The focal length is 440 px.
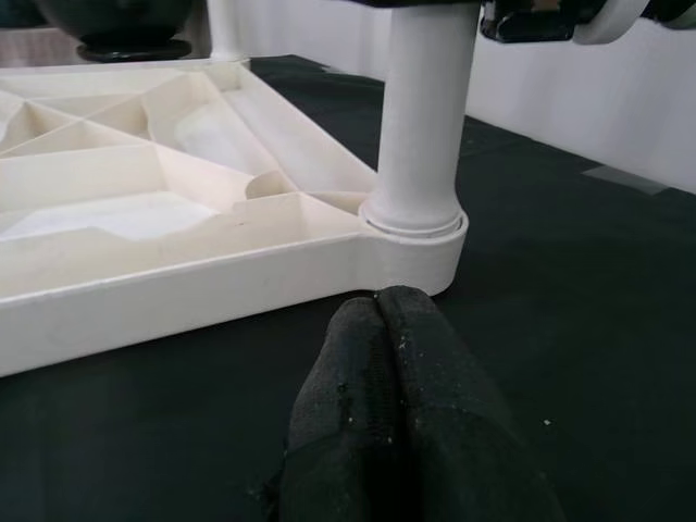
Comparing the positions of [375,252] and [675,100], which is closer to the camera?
[375,252]

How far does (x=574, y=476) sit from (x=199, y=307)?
152mm

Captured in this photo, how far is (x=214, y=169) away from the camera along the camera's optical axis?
0.238 m

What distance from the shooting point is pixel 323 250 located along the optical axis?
0.194 m

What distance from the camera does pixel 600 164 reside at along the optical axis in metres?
0.407

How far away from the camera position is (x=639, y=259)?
269 millimetres

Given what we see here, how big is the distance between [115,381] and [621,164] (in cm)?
44.7

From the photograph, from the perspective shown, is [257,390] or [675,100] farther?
[675,100]

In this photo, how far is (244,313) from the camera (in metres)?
0.196

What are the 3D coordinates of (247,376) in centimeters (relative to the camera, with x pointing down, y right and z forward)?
(4.7, -4.1, 17.6)

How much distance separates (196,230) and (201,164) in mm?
67

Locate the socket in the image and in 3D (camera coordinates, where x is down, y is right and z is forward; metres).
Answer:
(418, 260), at (0.000, 0.030, 0.201)

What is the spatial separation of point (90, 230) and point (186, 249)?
0.037 metres

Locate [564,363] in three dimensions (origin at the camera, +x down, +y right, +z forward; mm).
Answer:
(45, 92, 191)

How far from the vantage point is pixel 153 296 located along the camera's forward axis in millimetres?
172

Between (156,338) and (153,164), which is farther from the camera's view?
(153,164)

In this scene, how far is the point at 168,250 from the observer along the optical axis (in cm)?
18.8

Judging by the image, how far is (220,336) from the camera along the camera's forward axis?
0.193 metres
